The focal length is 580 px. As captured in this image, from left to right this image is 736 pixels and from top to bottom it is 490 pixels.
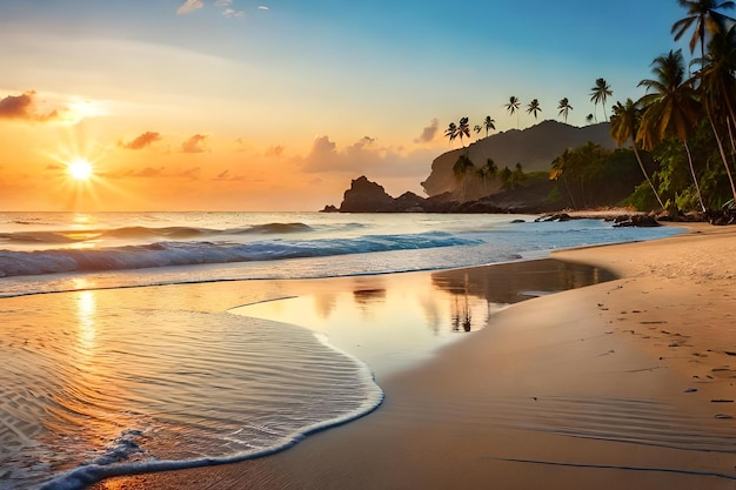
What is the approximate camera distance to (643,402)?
4.17 m

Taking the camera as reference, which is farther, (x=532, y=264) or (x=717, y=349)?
(x=532, y=264)

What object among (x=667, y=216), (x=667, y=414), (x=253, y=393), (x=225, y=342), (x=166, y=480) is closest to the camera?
(x=166, y=480)

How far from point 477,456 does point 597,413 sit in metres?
1.13

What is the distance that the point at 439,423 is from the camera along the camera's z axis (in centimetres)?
405

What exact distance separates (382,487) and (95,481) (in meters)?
1.57

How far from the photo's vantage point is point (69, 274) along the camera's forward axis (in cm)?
1608

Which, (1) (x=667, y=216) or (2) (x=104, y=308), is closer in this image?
(2) (x=104, y=308)

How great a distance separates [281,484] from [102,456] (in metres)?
1.13

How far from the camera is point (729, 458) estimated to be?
3121 millimetres

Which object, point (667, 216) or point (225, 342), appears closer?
point (225, 342)

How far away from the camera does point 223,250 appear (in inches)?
854

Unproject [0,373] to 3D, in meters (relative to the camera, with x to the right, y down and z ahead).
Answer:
(-3.37, 1.18, 5.32)

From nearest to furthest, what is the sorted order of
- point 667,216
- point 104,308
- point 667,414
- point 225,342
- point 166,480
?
point 166,480 → point 667,414 → point 225,342 → point 104,308 → point 667,216

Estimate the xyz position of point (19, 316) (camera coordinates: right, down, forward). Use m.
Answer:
(-5.30, 1.09, 8.81)

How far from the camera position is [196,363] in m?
5.75

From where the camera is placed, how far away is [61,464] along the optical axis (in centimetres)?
332

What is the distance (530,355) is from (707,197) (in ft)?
160

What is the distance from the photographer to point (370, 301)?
10.4 m

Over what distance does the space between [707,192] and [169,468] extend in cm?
5224

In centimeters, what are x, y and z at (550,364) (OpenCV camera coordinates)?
(174, 114, 552)

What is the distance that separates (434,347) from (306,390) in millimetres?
2132

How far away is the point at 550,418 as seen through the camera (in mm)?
4004
